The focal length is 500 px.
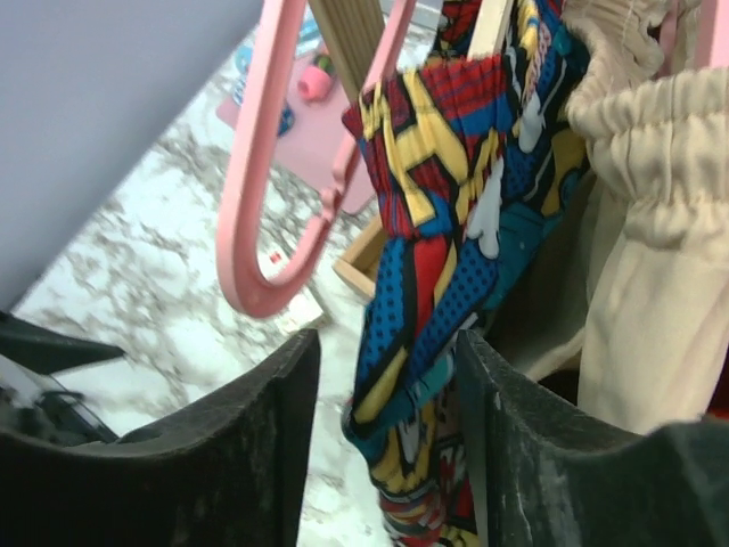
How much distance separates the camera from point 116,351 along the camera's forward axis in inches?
15.52

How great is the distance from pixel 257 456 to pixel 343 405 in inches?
19.32

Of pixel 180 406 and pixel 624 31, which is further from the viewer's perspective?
pixel 180 406

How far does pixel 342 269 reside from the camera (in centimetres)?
57.3

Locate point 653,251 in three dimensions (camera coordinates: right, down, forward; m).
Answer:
(0.070, -0.005, 0.114)

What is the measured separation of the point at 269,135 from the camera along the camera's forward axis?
6.57 inches

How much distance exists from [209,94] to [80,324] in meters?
0.39

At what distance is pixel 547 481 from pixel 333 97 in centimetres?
74.0

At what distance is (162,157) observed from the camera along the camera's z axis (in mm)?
779

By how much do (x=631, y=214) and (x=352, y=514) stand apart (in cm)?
49.4

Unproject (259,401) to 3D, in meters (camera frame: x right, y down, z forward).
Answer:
(-0.019, 0.024, 0.093)

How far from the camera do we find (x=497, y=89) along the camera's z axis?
0.11 meters

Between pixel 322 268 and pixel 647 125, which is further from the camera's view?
pixel 322 268

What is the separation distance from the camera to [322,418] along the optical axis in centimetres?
56.9

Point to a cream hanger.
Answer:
(488,25)

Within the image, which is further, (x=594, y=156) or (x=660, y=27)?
(x=660, y=27)

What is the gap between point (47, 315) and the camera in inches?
28.51

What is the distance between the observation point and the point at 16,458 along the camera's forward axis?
43 mm
